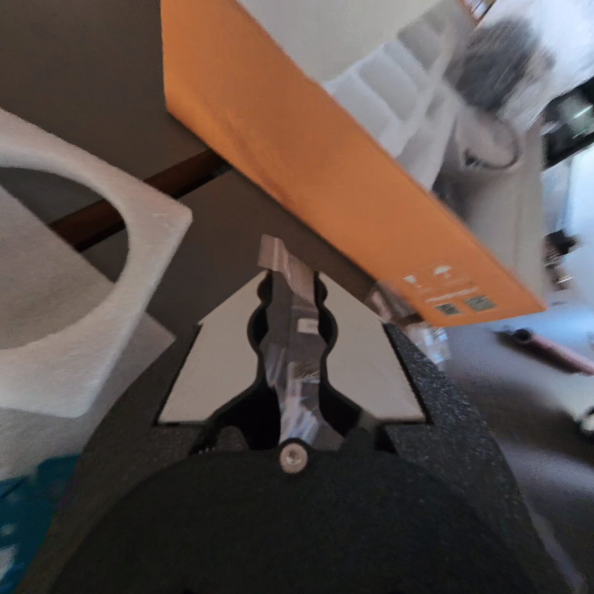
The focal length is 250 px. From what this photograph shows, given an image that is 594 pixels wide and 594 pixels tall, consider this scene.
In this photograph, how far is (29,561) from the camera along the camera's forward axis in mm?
95

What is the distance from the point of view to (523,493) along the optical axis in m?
0.241

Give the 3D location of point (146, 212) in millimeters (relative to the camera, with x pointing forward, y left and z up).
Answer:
(136, 82, 46)

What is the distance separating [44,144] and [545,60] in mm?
425

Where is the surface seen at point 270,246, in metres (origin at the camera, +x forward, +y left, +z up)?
(0.187, 0.020, 0.038)

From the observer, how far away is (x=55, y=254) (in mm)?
127

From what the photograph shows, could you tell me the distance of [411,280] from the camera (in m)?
0.200

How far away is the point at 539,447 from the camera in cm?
27.1

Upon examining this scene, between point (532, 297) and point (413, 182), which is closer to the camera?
point (413, 182)

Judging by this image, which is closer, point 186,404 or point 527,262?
point 186,404

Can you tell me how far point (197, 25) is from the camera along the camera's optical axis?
0.123m

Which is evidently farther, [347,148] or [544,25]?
[544,25]

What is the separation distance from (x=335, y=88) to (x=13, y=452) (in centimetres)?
24.9

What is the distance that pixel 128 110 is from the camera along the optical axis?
16.5cm

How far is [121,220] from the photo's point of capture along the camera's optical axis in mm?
150
